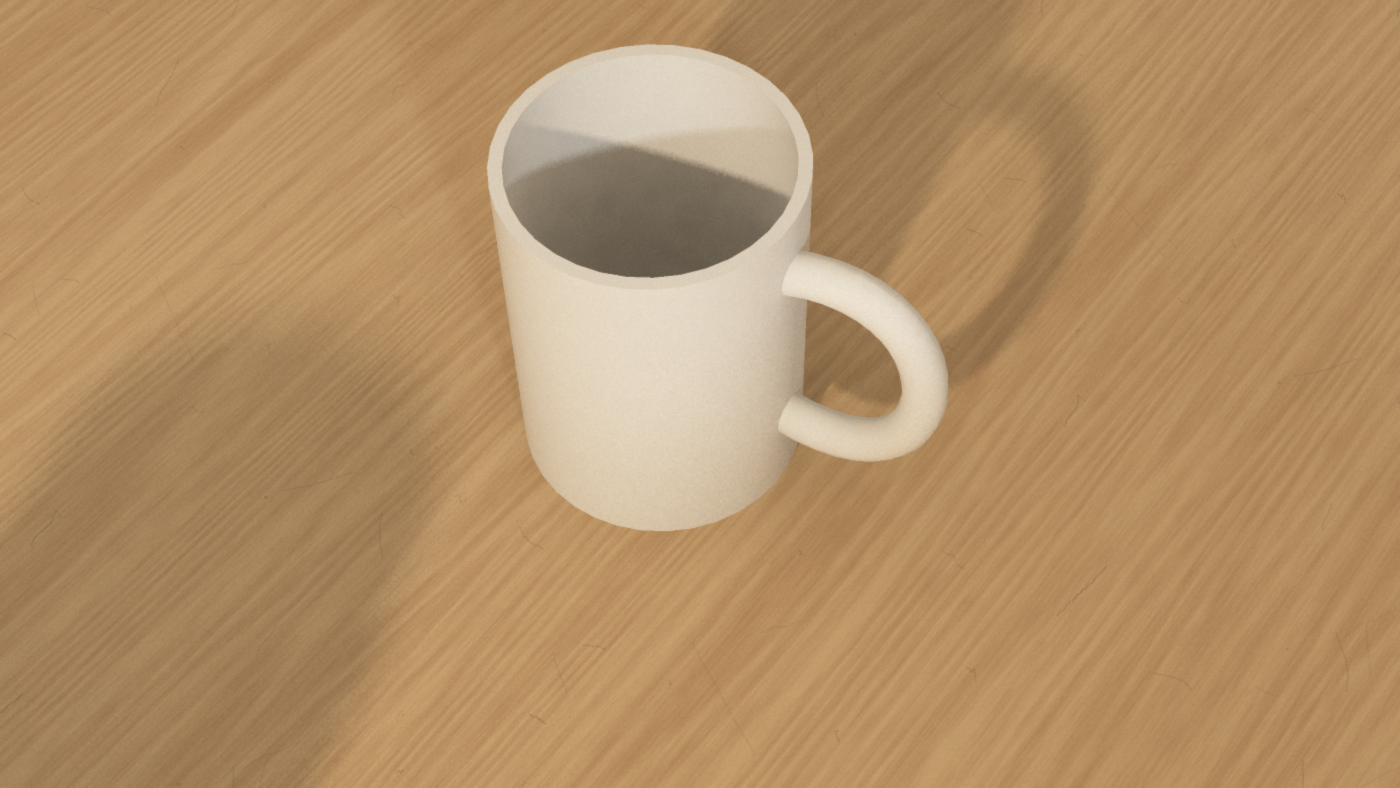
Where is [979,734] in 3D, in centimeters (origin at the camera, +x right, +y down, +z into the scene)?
(6.1, 7.4, 44.5)

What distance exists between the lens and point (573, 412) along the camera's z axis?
446 millimetres

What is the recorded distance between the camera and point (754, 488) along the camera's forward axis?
47.6cm

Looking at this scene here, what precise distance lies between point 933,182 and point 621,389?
0.467ft

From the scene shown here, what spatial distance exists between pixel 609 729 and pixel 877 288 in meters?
0.12

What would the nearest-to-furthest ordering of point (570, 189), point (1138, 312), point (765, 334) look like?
point (765, 334) < point (570, 189) < point (1138, 312)

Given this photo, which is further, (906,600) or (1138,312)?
(1138,312)

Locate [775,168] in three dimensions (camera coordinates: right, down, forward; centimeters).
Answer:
(1.6, -4.9, 44.6)

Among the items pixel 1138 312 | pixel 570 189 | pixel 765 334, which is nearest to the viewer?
pixel 765 334

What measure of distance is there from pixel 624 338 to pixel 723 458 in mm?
53

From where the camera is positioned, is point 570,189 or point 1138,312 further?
point 1138,312

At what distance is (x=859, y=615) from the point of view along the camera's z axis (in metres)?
0.46

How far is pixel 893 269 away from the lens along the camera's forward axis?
0.52m

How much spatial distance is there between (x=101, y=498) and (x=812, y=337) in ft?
0.58

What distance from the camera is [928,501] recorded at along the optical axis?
1.574ft

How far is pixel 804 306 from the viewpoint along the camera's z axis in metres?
0.45

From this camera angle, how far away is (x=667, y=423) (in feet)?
1.44

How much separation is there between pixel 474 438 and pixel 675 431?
0.228 ft

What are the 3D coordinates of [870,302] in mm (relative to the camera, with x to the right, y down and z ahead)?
(35, -19, 416)

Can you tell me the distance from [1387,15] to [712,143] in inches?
8.87

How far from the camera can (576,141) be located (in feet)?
1.49

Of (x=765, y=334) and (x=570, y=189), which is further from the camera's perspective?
(x=570, y=189)

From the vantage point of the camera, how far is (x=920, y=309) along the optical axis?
51.3cm
